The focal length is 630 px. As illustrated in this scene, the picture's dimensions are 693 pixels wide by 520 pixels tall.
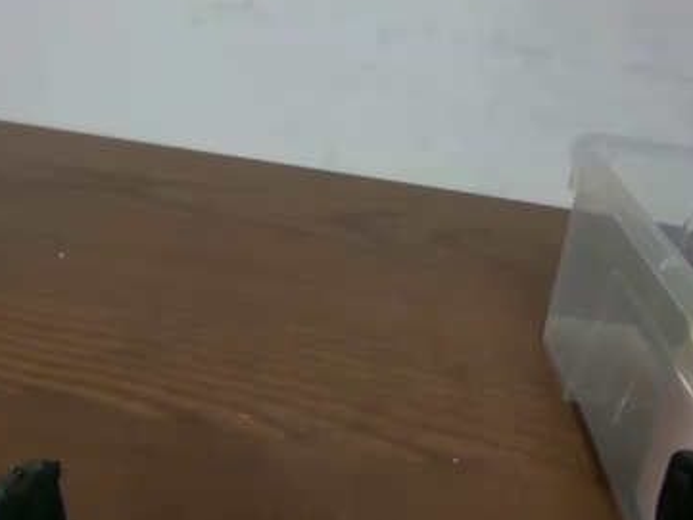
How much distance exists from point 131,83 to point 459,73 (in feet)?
1.02

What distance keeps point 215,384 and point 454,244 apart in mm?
254

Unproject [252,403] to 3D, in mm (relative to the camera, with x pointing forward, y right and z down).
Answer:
(340, -51, 79)

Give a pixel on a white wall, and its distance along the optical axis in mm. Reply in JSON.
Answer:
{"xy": [310, 18], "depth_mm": 554}

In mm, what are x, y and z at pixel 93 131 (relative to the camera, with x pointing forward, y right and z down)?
(630, -256, -130)

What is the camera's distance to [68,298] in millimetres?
399

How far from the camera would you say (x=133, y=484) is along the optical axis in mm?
286

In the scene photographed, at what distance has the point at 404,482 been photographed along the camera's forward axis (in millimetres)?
306

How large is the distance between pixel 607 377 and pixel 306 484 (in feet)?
0.53

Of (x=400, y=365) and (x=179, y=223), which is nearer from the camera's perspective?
(x=400, y=365)

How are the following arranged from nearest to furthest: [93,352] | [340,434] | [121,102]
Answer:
1. [340,434]
2. [93,352]
3. [121,102]

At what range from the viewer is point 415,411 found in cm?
34.9

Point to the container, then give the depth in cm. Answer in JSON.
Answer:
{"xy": [605, 307], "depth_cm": 31.5}

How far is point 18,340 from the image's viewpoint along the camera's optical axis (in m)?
0.36

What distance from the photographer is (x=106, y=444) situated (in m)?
0.30

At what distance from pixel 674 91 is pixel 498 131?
6.18 inches

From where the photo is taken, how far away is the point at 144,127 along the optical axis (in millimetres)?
622

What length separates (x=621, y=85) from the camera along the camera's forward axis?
1.825ft

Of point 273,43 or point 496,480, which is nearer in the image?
point 496,480
